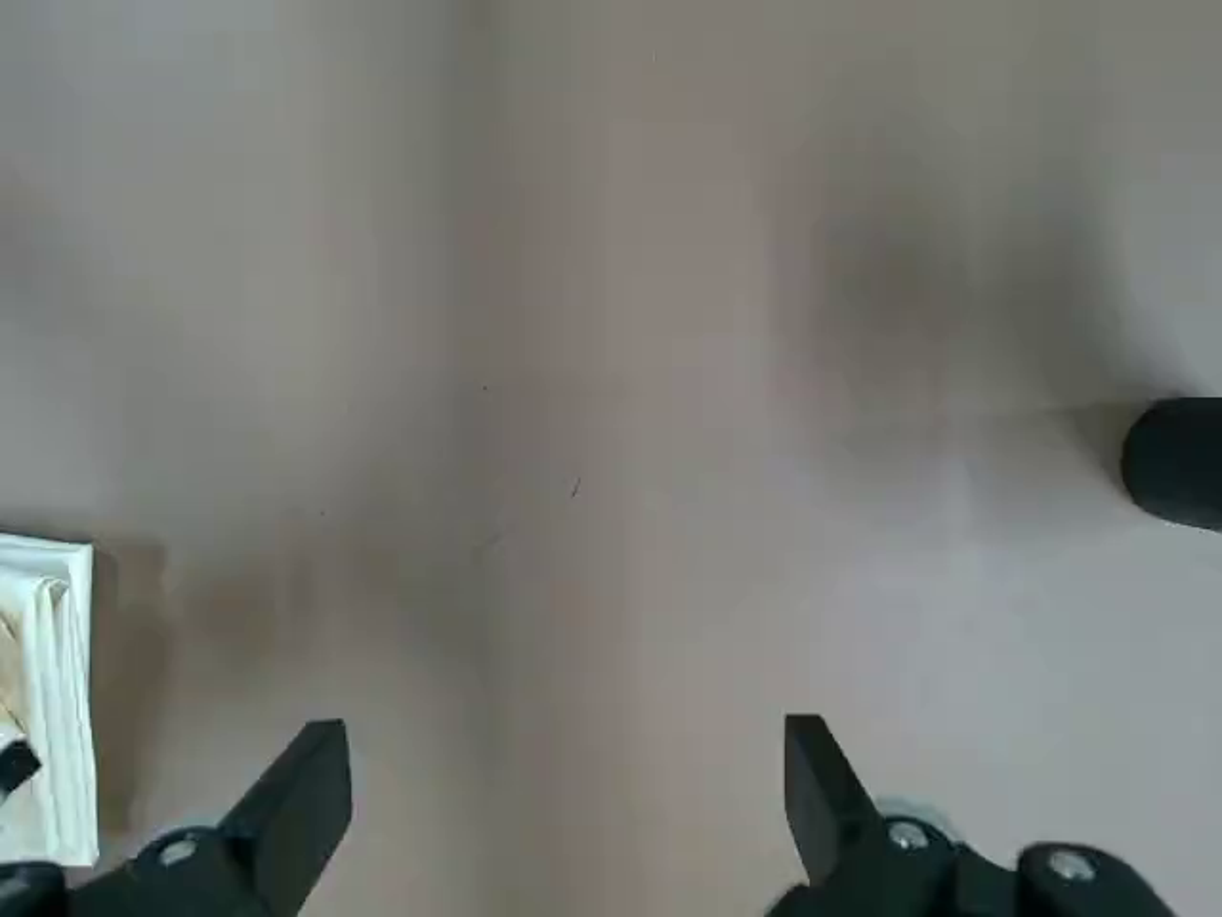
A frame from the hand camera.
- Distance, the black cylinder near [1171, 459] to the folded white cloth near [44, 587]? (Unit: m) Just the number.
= 0.82
